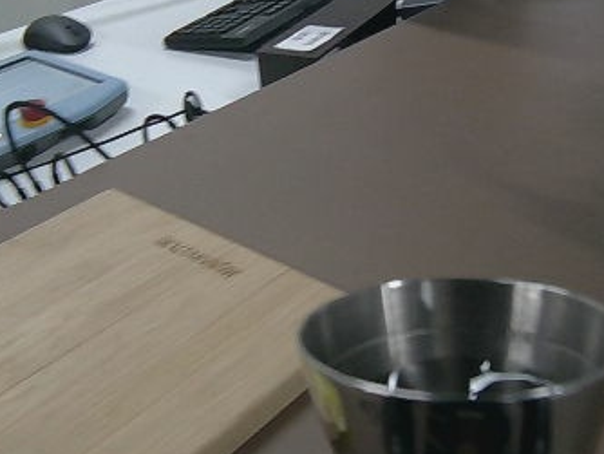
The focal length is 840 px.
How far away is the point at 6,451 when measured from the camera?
1.299 ft

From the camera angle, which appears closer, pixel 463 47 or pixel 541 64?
pixel 541 64

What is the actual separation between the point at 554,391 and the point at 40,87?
95.8cm

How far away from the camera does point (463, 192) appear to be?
1.902 ft

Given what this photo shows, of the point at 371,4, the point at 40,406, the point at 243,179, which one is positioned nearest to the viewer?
the point at 40,406

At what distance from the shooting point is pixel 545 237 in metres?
0.521

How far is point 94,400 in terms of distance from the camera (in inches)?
16.40

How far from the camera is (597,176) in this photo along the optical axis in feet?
1.902

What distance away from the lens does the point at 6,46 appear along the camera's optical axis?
4.086 feet

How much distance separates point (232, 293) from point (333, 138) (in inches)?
9.09

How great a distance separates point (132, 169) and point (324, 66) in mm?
239

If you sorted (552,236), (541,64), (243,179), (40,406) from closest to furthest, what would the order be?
1. (40,406)
2. (552,236)
3. (243,179)
4. (541,64)

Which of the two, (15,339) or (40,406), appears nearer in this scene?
(40,406)

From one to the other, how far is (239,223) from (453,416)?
435 mm

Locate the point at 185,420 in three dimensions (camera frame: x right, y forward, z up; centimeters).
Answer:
(-5.3, 39.9, -8.8)

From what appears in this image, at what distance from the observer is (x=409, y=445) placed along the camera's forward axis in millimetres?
152

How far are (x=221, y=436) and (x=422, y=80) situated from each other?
455 mm

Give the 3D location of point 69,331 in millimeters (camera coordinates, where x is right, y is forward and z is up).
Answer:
(-122, 464, -55)

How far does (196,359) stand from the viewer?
0.434 metres

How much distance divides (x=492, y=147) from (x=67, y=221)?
1.011ft

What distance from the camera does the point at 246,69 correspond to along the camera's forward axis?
108.3 cm

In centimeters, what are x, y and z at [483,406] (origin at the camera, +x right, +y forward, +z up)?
(3.2, 14.6, -3.1)

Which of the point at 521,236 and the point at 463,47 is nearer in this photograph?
the point at 521,236
